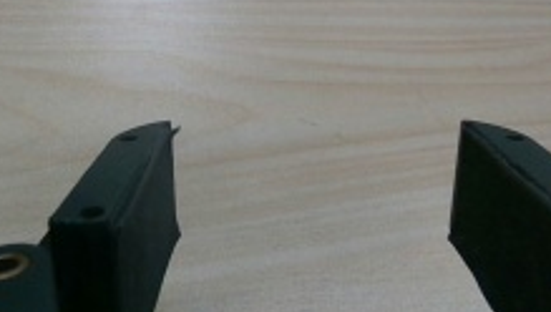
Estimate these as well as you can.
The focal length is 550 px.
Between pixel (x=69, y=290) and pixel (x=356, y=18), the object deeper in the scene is pixel (x=356, y=18).
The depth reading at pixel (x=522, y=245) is 0.082 meters.
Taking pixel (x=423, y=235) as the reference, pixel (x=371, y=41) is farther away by 0.050 meters.
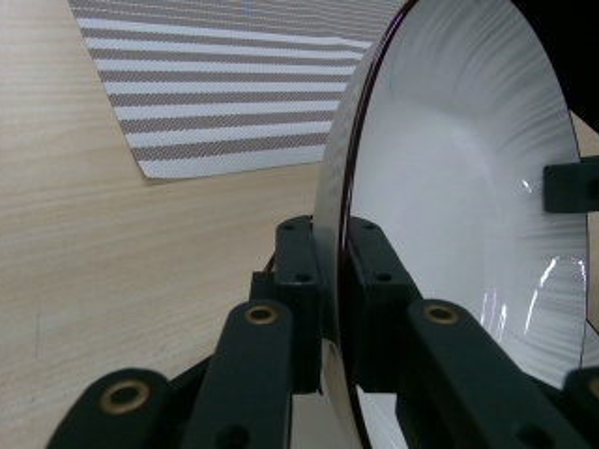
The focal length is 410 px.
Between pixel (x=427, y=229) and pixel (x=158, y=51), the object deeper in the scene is pixel (x=158, y=51).
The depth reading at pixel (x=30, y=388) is 0.135 meters.
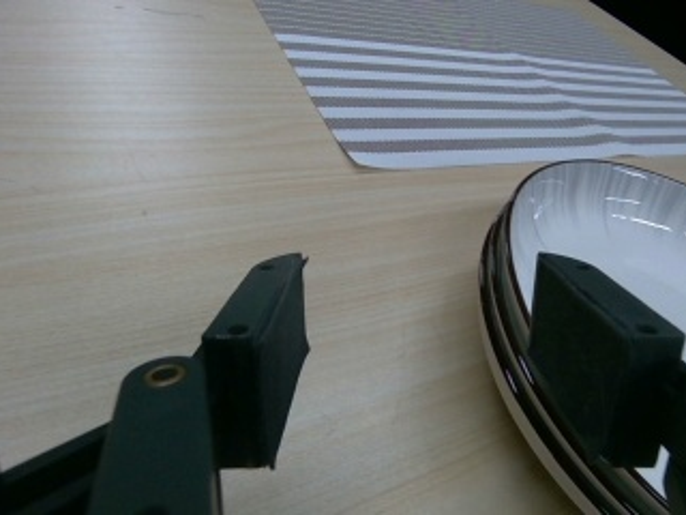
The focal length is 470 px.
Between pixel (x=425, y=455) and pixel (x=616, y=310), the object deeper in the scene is pixel (x=425, y=455).
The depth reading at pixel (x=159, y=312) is 0.166 meters.
